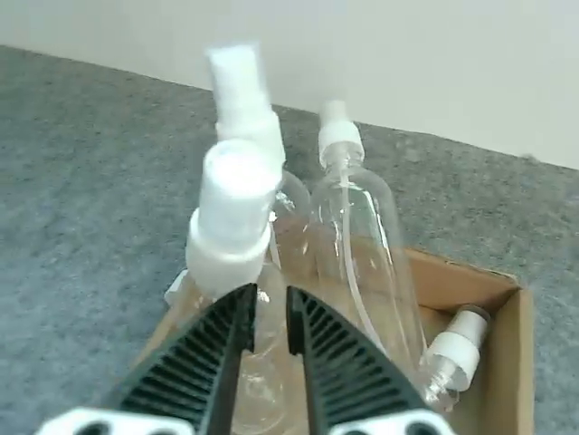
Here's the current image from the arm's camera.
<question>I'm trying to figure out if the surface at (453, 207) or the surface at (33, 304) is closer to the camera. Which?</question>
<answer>The surface at (33, 304).</answer>
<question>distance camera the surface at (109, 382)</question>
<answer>About 21.4 cm.</answer>
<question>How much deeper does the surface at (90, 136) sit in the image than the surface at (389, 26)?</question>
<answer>About 6.0 cm.</answer>
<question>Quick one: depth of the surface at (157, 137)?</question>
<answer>About 33.9 cm.</answer>
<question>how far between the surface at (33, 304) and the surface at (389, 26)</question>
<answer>About 28.7 cm.</answer>
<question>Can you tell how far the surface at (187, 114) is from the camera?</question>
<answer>About 35.8 cm.</answer>
